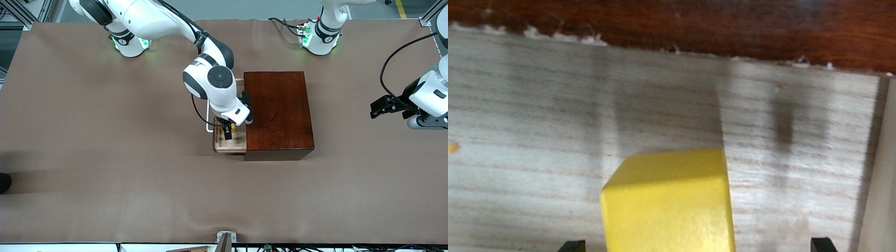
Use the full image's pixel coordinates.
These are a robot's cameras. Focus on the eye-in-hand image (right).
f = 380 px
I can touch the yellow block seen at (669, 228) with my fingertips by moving 1.0 cm to the left, 1.5 cm up and 1.6 cm back.
